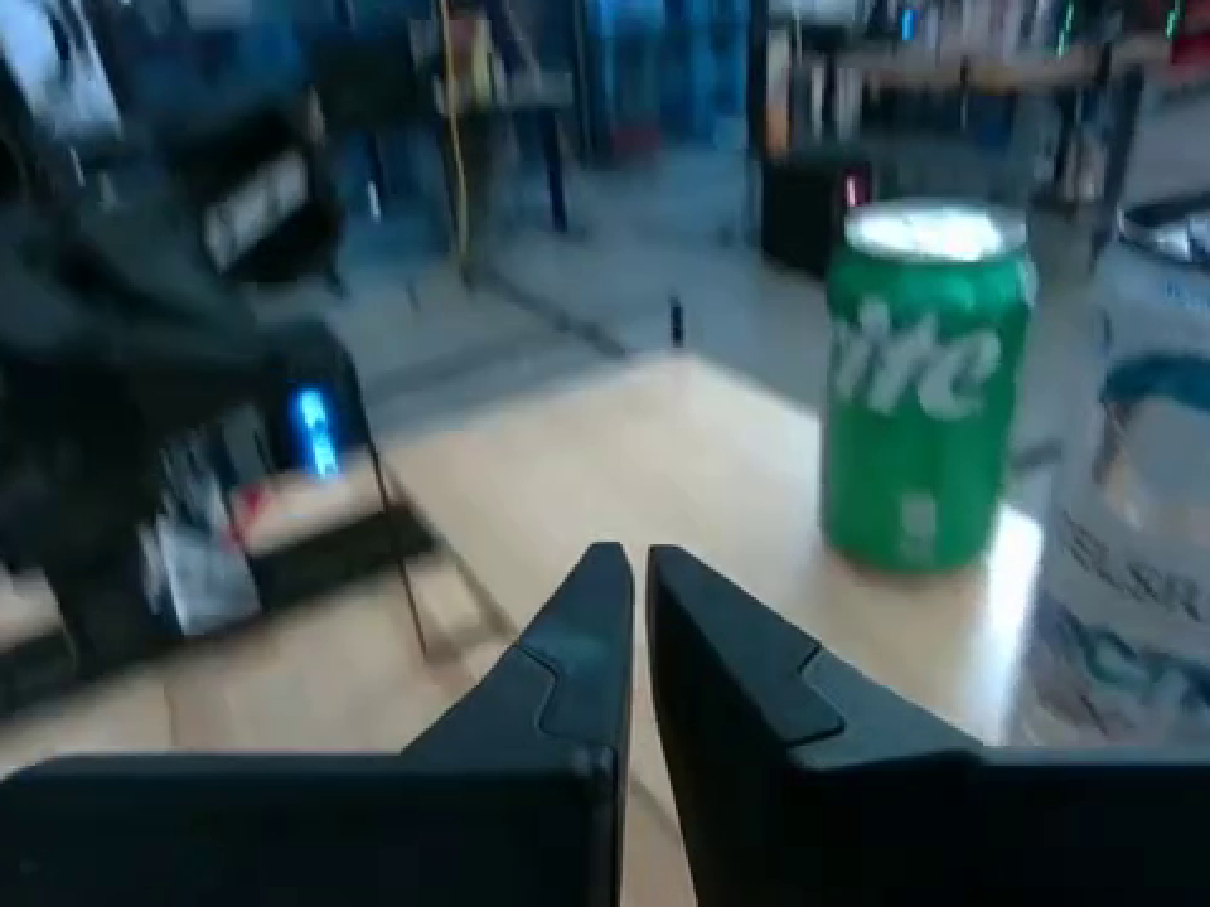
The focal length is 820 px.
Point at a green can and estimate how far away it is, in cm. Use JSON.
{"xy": [928, 280], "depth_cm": 24.3}
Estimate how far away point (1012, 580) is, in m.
0.291
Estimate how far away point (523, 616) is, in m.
0.308
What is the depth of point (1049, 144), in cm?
286.3
